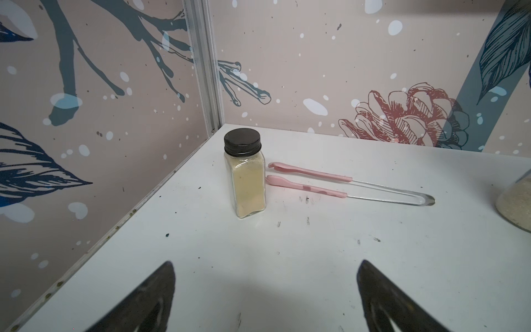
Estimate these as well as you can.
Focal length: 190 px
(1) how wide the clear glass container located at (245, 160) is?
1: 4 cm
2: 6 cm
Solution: 1: 4 cm
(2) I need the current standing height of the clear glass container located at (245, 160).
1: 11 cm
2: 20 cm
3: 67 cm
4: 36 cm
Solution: 1: 11 cm
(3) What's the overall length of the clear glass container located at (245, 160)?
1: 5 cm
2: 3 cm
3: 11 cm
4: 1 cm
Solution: 3: 11 cm
